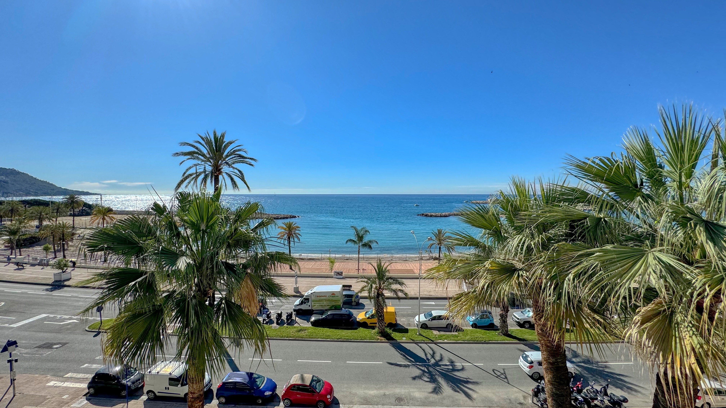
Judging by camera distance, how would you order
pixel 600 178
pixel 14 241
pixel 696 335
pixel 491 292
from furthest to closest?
pixel 14 241, pixel 491 292, pixel 600 178, pixel 696 335

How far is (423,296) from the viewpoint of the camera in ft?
94.9

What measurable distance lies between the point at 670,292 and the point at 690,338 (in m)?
0.65

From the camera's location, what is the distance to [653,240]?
15.2 ft

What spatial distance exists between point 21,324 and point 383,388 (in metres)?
25.2

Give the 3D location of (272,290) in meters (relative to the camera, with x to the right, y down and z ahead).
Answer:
(-2.13, 2.02, 6.90)

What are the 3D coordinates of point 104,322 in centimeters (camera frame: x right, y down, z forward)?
(-1781, 817, 2020)

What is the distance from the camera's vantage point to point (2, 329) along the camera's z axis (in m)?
19.3

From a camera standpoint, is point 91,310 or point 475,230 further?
point 475,230

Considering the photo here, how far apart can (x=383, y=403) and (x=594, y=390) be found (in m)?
8.97

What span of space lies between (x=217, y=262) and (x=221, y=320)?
136cm

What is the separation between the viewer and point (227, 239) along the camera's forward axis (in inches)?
249

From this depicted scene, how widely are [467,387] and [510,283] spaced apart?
1067 centimetres

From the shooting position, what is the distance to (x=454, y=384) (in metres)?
13.9

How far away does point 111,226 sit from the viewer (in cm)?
633

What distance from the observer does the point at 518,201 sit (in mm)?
6816

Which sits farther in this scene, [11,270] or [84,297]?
[11,270]

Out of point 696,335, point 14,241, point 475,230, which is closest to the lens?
point 696,335

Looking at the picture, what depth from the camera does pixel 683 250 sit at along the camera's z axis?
3.93 m

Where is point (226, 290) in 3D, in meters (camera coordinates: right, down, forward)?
(-2.87, 1.81, 6.18)

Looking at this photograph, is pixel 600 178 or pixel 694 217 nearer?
pixel 694 217

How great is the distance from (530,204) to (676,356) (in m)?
3.45

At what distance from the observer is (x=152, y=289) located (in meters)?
5.77
